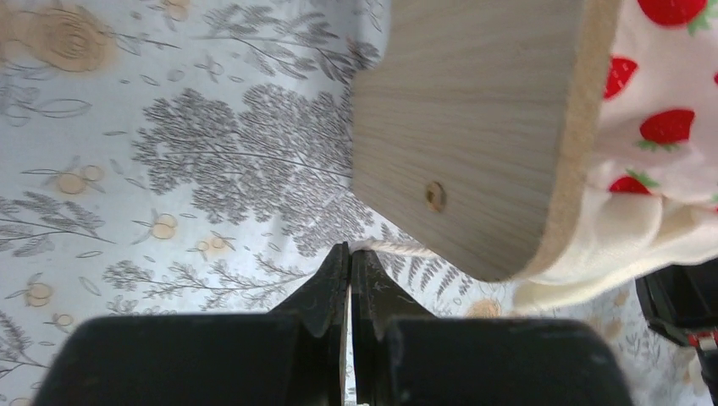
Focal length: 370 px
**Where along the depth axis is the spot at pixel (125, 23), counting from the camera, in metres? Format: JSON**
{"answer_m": 0.170}

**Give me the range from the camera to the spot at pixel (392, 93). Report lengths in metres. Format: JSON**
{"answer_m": 0.170}

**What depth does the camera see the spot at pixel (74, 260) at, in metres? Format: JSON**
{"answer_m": 0.189}

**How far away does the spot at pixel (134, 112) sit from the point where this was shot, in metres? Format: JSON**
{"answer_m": 0.181}

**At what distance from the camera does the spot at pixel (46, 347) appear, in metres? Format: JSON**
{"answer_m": 0.196}

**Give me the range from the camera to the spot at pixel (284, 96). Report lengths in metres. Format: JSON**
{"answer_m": 0.205}

